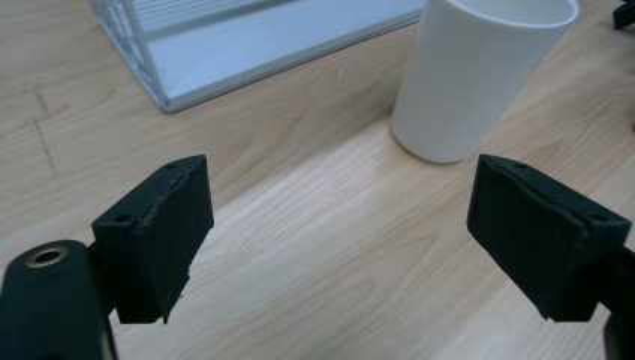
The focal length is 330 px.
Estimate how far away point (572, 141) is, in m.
0.258
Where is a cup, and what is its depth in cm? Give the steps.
Location: (478, 74)
Endpoints: (420, 21), (516, 93)
Size in pixels = √((516 - 420)² + (93 - 21)²) = 120 px
Actual size ≈ 6.7 cm
Distance = focal length × actual size / size in pixels = 330 × 6.7 / 120 = 18.4 cm
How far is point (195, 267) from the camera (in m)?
0.173
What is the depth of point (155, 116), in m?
0.236
